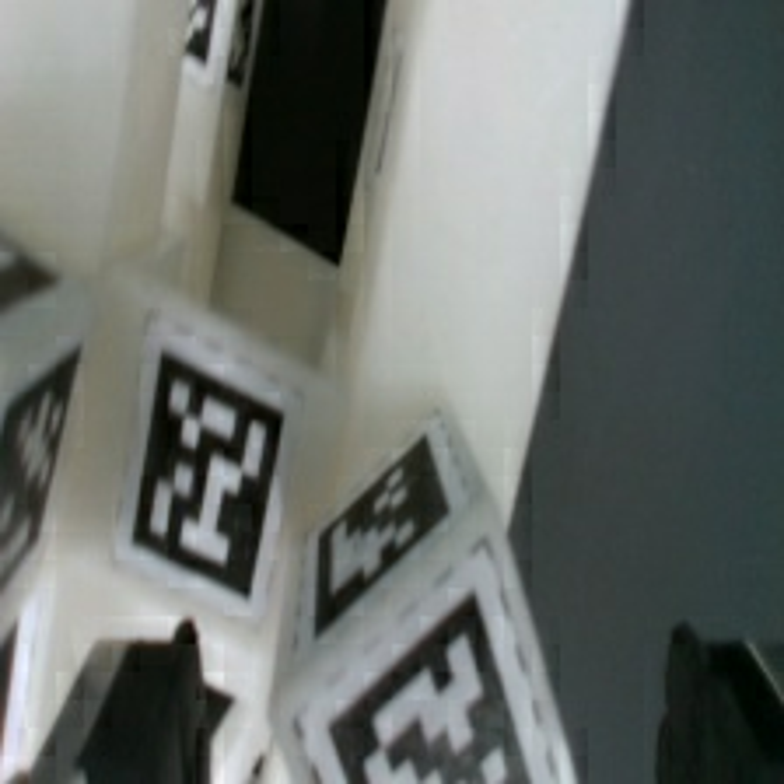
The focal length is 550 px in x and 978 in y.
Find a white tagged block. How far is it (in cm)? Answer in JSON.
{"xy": [201, 512], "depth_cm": 9.0}
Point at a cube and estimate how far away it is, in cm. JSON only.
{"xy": [432, 666], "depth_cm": 6.4}
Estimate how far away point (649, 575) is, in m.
0.216
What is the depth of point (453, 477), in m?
0.073
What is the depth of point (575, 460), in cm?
20.7
